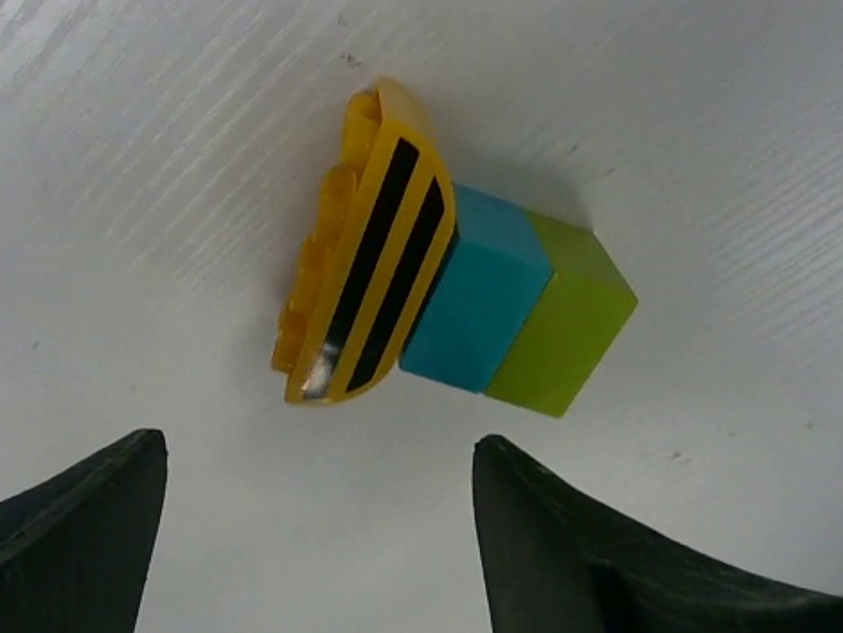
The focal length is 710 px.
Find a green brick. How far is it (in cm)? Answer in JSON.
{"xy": [585, 308], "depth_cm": 13.8}
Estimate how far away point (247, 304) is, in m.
0.17
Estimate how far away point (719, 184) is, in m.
0.15
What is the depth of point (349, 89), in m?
0.14
